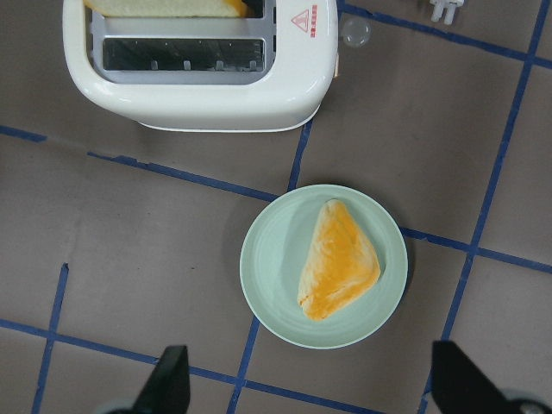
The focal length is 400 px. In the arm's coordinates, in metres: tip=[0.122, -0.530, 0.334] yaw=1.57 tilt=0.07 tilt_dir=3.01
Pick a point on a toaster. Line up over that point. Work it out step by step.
Toaster: pixel (199, 96)
Where the gripper would land: (286, 243)
Error right in the picture ≈ -0.069 m
Error up in the picture ≈ 0.142 m
Picture right, in the arm's axes = (cos(yaw), sin(yaw)) = (cos(1.57), sin(1.57)) = (0.001, 1.000)
Picture up, in the arm's axes = (-sin(yaw), cos(yaw)) = (-1.000, 0.001)
Move = error right * picture right + error up * picture up = -0.069 * (0.001, 1.000) + 0.142 * (-1.000, 0.001) = (-0.142, -0.069) m
New position = tip + move = (0.122, -0.530) + (-0.142, -0.069) = (-0.020, -0.599) m
Length of the move = sqrt((-0.142)^2 + (-0.069)^2) = 0.158 m
Lined up before the move (within 0.02 m)? 0.158 >= 0.02, so no
